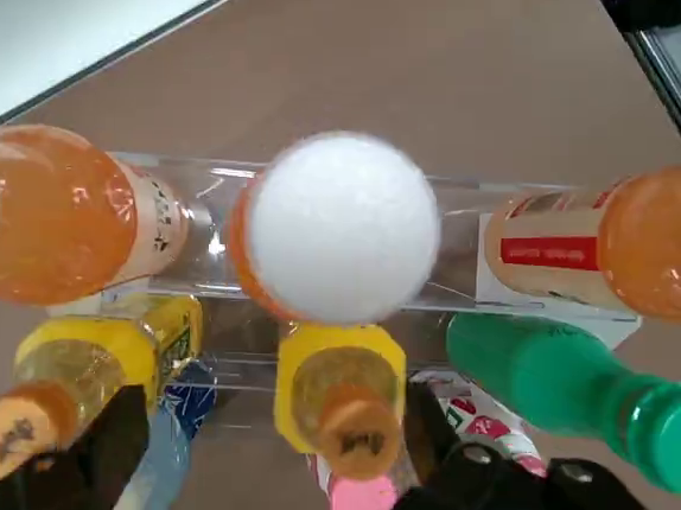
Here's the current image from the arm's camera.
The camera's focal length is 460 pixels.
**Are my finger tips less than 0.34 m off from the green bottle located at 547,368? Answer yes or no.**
Yes

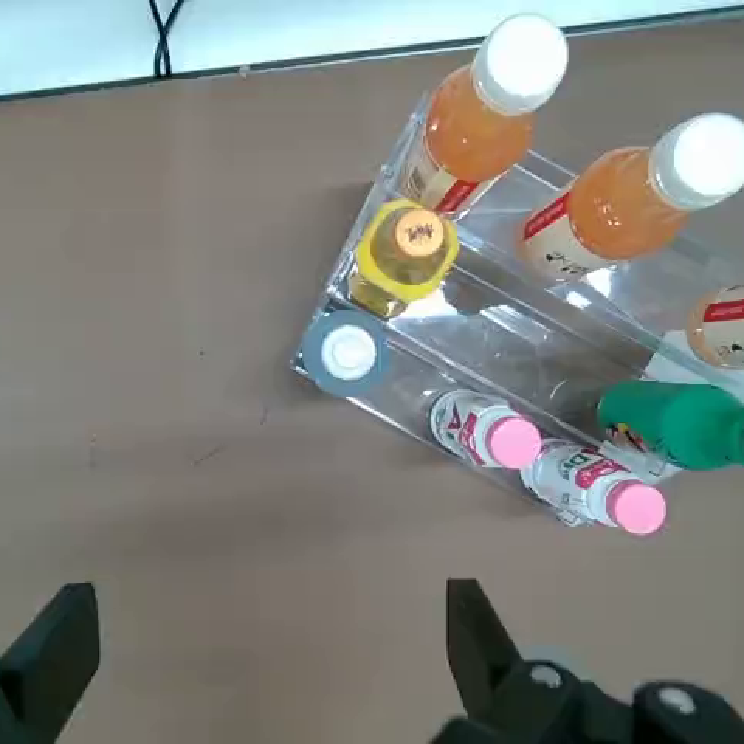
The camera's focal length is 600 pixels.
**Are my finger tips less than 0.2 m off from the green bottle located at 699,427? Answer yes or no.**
No

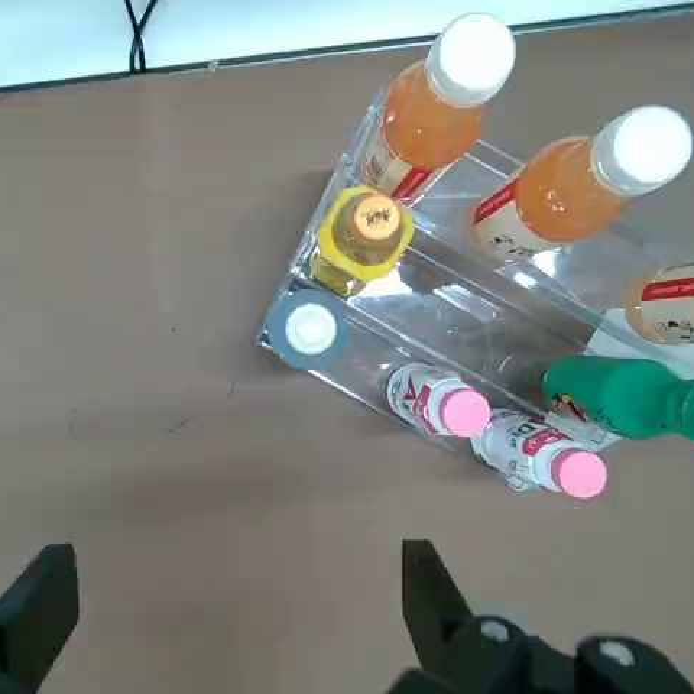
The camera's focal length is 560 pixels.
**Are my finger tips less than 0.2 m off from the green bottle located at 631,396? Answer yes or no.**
No

